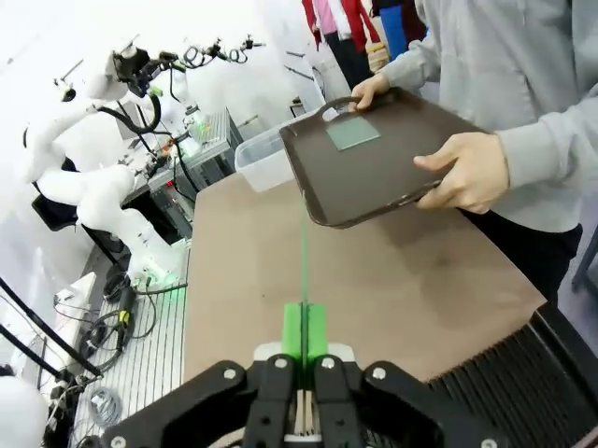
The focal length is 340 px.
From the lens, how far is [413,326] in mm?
462

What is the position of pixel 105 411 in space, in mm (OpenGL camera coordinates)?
(-523, -485, -708)

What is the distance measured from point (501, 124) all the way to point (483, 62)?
102 mm

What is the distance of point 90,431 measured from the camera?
0.683 m

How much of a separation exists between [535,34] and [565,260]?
1.458 ft

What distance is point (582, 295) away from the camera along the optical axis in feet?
3.439

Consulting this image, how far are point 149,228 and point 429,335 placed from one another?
0.903m

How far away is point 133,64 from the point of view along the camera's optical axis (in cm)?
68.3

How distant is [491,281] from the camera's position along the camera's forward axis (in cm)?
45.4

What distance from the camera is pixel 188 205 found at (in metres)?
2.407

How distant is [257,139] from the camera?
3.339 feet

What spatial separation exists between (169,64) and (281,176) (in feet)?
1.442

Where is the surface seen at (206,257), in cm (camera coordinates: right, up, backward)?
(-22.9, -6.2, -81.9)

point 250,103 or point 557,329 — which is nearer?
point 557,329

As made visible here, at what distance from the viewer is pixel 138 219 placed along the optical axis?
0.988 metres

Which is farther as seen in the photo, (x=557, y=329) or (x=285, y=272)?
(x=285, y=272)

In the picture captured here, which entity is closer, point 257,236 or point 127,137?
point 257,236

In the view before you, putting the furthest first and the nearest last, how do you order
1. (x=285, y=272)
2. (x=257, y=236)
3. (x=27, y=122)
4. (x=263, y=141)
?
(x=27, y=122)
(x=263, y=141)
(x=257, y=236)
(x=285, y=272)

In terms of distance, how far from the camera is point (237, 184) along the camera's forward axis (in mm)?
1057

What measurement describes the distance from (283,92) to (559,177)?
10.123 feet

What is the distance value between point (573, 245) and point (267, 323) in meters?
0.613

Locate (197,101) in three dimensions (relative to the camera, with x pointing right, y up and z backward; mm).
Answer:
(-966, 1262, -2954)

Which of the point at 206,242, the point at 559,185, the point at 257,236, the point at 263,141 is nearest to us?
the point at 559,185
